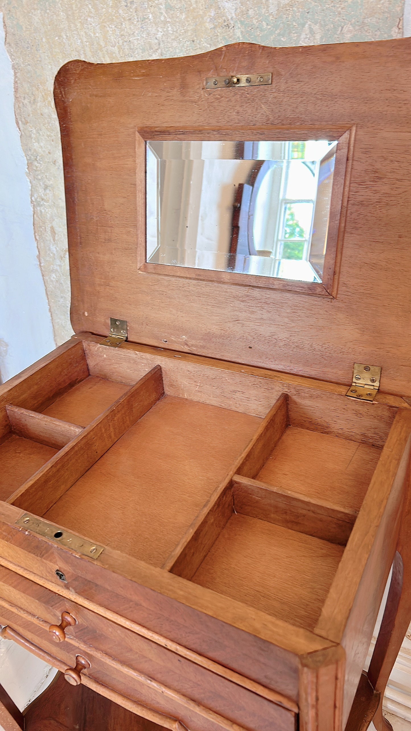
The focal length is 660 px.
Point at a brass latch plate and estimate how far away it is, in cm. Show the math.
Location: (59, 536)
Edges: (19, 518), (99, 553)
Apparent size = sqrt((99 - 19)**2 + (553 - 518)**2) = 87 px
Actual size ~ 8.3 cm
Distance = focal length * actual size / apparent size = 660 * 8.3 / 87 = 63.0 cm
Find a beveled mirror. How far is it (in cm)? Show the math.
Location: (243, 205)
Edges: (146, 204), (339, 208)
Apparent size = sqrt((339 - 146)**2 + (208 - 204)**2) = 193 px
Actual size ~ 23.4 cm
Distance = focal length * actual size / apparent size = 660 * 23.4 / 193 = 80.0 cm
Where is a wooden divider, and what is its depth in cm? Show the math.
Location: (224, 495)
Edges: (175, 572), (287, 397)
Apparent size = sqrt((287 - 175)**2 + (572 - 397)**2) = 208 px
Actual size ~ 21.2 cm
Distance = focal length * actual size / apparent size = 660 * 21.2 / 208 = 67.3 cm
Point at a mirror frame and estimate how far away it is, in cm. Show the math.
Location: (243, 137)
Edges: (140, 197), (344, 214)
Apparent size = sqrt((344 - 140)**2 + (214 - 197)**2) = 205 px
Actual size ~ 24.1 cm
Distance = focal length * actual size / apparent size = 660 * 24.1 / 205 = 77.6 cm
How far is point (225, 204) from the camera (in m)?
0.81
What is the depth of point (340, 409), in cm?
79.5
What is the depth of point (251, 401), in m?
0.86
